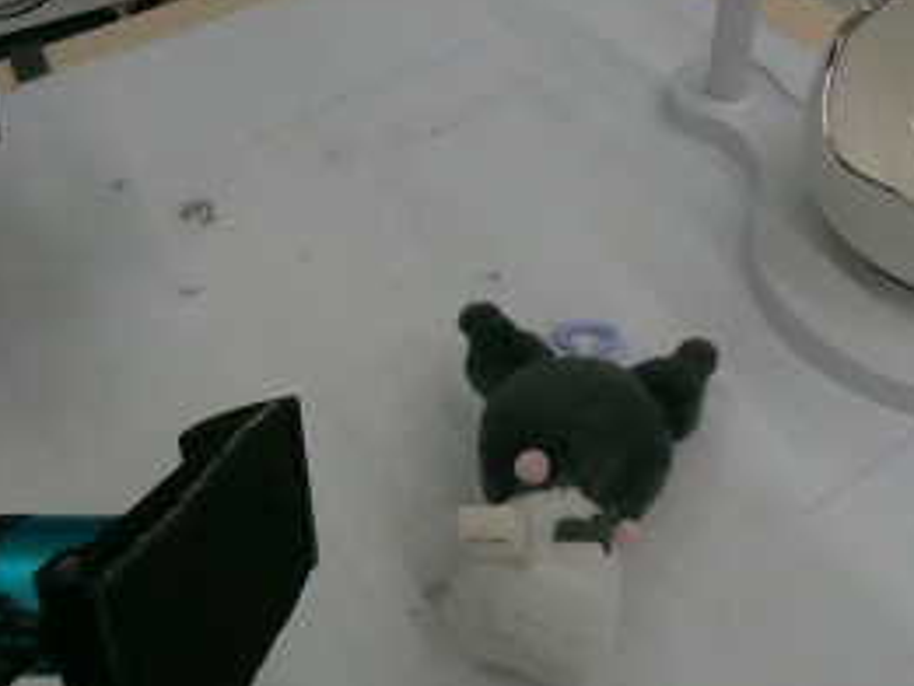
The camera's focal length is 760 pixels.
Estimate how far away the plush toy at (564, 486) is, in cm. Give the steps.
True size: about 9.6 cm
Opposite edges: (533, 678), (585, 357)
Apparent size = sqrt((585 - 533)^2 + (678 - 357)^2) = 325 px
Distance = focal length * true size / apparent size = 760 * 9.6 / 325 = 22.4 cm
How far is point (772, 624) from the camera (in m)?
0.24
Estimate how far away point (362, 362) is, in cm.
30.7
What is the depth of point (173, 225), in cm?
36.3
